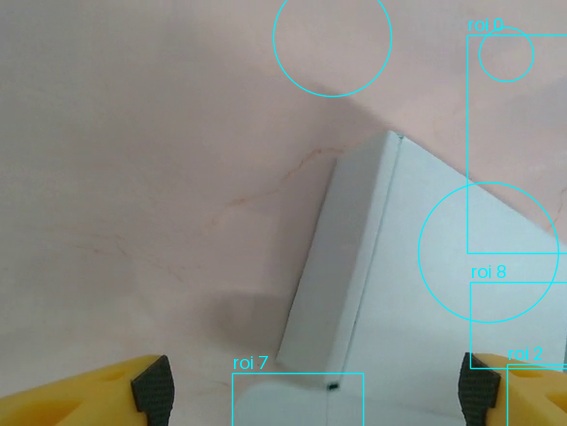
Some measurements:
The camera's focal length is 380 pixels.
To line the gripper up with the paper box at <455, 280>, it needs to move 0.061 meters right.
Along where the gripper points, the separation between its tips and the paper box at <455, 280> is 0.070 meters.
